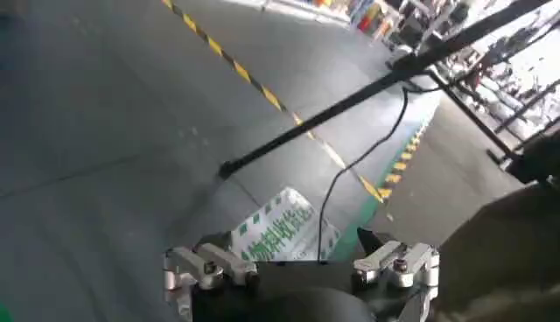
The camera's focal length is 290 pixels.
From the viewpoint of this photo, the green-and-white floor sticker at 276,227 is 70.2 cm away.
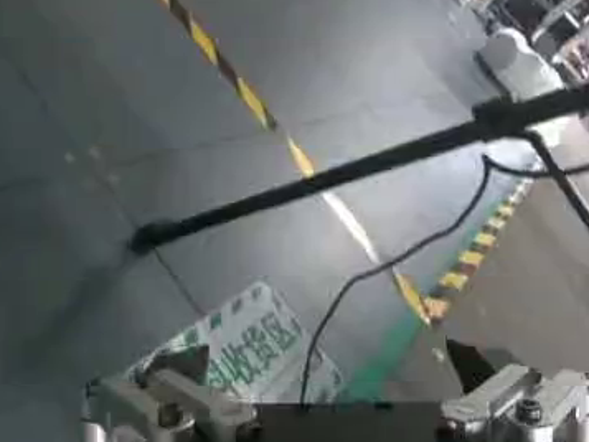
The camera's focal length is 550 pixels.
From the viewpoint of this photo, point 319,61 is 165.1 cm away.
